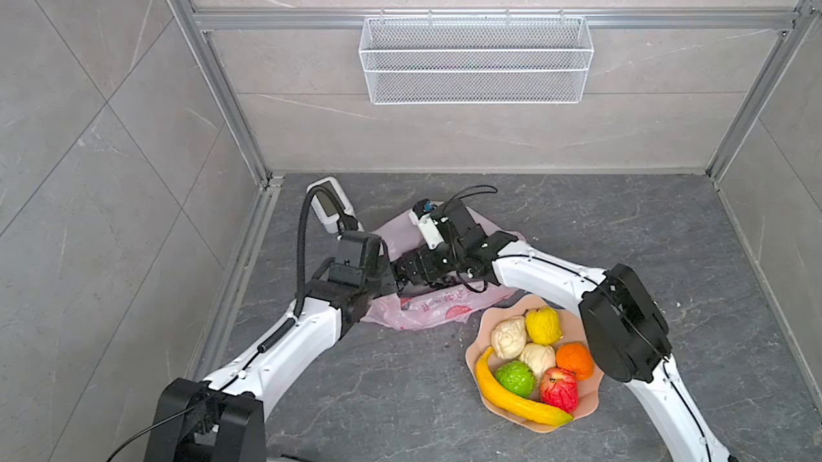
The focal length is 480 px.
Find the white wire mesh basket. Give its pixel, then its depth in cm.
(399, 66), 90.1 cm
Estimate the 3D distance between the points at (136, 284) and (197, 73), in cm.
45.5
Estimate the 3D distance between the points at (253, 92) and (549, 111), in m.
0.684
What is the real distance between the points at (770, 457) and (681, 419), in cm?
32.8
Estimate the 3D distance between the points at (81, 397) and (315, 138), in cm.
69.2
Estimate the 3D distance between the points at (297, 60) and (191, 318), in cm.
57.9
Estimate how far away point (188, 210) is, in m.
0.946
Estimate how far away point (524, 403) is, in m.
0.781
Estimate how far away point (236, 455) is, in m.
0.415
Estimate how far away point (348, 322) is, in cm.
63.7
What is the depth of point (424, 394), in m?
0.872
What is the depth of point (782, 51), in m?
0.981
